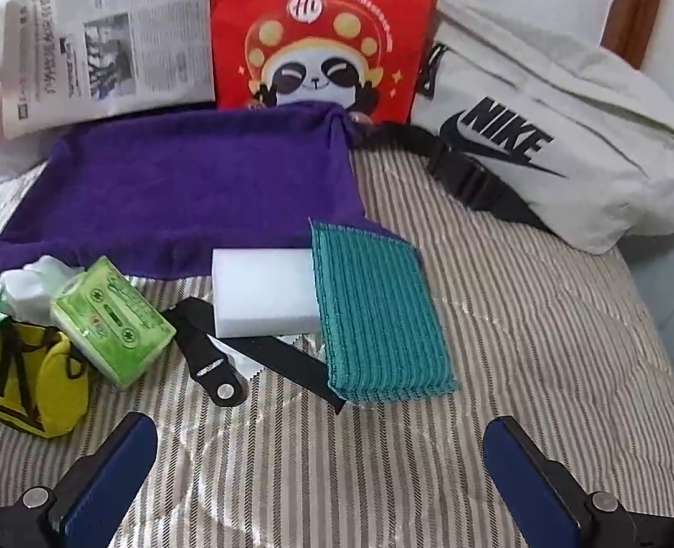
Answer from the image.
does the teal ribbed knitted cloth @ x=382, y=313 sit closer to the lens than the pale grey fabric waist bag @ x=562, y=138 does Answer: Yes
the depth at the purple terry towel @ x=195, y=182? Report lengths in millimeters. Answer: About 354 millimeters.
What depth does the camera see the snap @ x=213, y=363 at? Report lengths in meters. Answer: Close to 0.240 meters.
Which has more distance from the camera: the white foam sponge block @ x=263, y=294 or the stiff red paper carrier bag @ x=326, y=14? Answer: That would be the stiff red paper carrier bag.
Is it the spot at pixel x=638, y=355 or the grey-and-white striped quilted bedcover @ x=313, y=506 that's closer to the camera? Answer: The grey-and-white striped quilted bedcover @ x=313, y=506 is closer to the camera.
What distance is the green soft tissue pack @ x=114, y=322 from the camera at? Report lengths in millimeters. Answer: I'd estimate 208 millimeters.
